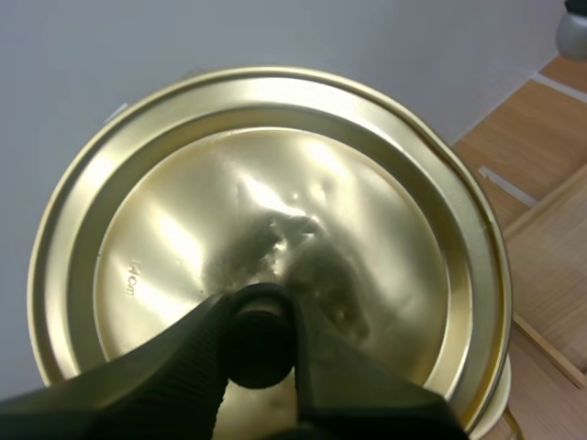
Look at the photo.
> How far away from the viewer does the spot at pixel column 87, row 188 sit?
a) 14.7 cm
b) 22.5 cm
a
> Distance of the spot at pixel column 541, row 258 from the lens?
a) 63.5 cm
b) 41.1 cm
b
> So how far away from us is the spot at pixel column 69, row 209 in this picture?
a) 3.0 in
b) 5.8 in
b
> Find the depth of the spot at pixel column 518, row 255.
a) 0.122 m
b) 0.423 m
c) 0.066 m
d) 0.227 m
b
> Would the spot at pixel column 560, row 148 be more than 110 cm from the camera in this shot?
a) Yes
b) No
b
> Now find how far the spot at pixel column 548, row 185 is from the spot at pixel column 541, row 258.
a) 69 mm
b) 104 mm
b
